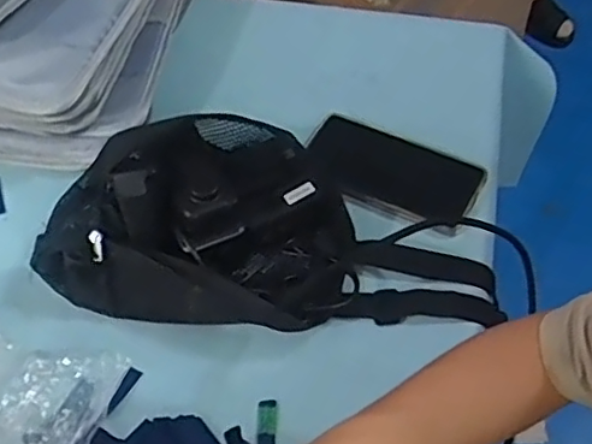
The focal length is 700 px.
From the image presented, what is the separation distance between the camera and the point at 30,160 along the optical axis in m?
0.67

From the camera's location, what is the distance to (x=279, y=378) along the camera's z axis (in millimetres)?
528

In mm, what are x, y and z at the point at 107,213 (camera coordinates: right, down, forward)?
(-144, -7, 544)

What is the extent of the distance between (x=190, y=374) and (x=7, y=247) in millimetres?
213

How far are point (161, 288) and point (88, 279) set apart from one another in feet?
0.20

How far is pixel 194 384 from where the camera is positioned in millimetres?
532

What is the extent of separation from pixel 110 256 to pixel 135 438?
0.14m

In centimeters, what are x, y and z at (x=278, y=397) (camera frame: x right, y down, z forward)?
(-1.3, 13.0, 52.2)

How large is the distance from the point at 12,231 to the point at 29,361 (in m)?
0.21

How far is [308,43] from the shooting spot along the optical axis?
78.8 cm

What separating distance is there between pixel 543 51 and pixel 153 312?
1.57 meters

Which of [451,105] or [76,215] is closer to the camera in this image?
[76,215]

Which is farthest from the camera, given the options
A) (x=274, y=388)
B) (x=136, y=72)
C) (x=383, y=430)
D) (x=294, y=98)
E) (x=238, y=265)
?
(x=294, y=98)

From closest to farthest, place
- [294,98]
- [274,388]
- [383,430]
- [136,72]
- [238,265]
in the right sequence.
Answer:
[383,430]
[274,388]
[238,265]
[136,72]
[294,98]

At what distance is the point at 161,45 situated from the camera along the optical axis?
72.5 centimetres

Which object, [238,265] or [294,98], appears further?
[294,98]

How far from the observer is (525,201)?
1725 millimetres

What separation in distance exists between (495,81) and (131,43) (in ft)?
1.28

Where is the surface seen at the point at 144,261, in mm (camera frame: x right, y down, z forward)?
(-114, 30, 537)

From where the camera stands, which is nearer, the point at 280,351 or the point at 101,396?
the point at 101,396

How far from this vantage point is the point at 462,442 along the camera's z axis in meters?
0.46

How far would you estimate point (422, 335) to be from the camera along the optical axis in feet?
1.78

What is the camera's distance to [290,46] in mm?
783
